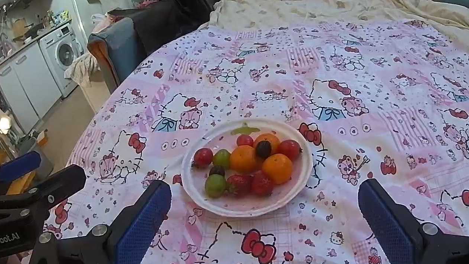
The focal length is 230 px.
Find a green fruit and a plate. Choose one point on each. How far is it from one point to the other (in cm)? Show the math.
Green fruit: at (214, 185), depth ≈ 30.6 cm
Plate: at (222, 136), depth ≈ 40.4 cm
Difference in the image plane ≈ 6.0 cm
Depth difference = 40.4 − 30.6 = 9.8 cm
Total distance = √(difference in the image plane² + depth difference²) = √(6.0² + 9.8²) = 11.5 cm
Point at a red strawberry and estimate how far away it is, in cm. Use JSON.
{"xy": [262, 186], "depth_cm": 29.8}
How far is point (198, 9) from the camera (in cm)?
113.2
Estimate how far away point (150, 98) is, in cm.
48.6
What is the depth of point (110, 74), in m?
0.545
